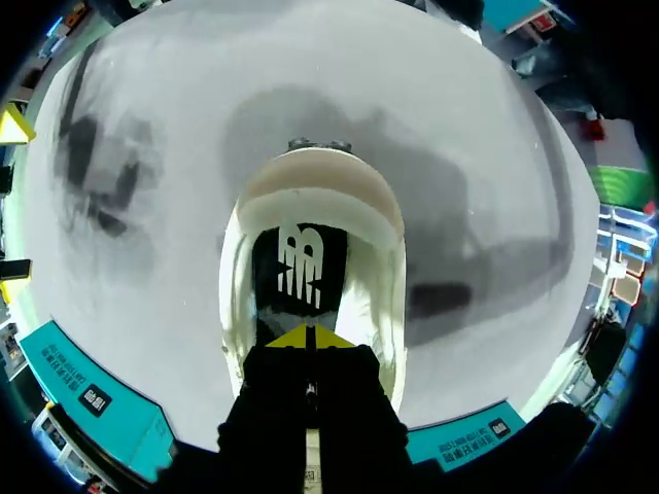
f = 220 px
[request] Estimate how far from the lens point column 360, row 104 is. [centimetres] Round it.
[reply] 15
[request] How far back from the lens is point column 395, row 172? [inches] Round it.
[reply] 7
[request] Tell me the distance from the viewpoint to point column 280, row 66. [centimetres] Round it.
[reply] 14
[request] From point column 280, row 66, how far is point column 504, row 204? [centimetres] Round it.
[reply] 27
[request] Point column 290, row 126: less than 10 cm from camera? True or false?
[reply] false
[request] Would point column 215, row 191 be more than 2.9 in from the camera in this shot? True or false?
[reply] true
